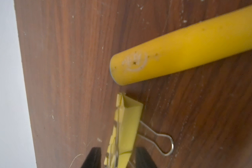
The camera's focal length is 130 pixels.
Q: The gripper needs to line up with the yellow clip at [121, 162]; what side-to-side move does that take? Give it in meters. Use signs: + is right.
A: 0.010
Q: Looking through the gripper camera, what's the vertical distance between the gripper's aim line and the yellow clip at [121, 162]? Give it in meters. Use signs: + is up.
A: -0.046
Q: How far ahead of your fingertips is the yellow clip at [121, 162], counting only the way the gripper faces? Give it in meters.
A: 0.026
